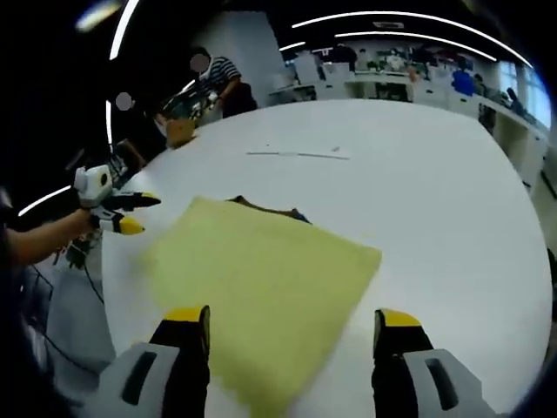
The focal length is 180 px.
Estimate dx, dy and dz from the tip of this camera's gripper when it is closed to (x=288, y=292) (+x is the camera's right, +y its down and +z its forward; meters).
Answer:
(-0.011, 0.012, 0.045)

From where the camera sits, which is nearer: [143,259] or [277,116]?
[143,259]

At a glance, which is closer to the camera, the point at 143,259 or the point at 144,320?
the point at 144,320

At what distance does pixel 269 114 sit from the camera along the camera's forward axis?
2.635 ft

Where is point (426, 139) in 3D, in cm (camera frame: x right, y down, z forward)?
(31.9, -19.4, 30.7)

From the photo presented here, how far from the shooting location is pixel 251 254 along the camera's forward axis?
219mm

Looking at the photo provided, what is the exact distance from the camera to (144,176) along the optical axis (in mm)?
902

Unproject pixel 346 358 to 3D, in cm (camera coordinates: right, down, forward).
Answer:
(4.9, 11.1, 11.7)

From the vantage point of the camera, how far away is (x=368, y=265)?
0.168 m

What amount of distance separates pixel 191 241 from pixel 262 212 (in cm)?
12.9

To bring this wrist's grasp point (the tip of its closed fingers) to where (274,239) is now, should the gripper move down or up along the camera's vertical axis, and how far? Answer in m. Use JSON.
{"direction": "up", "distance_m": 0.036}

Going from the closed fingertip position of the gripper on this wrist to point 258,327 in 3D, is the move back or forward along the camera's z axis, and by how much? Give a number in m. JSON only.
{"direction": "forward", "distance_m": 0.029}

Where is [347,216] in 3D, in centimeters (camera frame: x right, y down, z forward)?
(7.4, -0.9, 22.0)

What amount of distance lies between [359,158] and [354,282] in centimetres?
23.6

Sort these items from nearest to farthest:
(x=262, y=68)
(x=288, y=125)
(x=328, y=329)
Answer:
1. (x=328, y=329)
2. (x=288, y=125)
3. (x=262, y=68)

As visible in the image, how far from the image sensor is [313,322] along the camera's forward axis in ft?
0.477

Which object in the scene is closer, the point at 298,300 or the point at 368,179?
the point at 298,300

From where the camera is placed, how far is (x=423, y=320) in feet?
0.371

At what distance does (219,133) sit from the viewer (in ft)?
2.742

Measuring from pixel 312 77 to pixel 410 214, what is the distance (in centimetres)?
242.4

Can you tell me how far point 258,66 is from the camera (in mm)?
2093

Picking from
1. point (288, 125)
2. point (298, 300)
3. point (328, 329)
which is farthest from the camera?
point (288, 125)

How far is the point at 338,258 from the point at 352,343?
8.7 cm

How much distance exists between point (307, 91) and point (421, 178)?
3068 mm

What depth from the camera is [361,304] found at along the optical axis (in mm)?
146

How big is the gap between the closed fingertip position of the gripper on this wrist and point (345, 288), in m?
0.052

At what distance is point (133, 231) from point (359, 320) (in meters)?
0.343
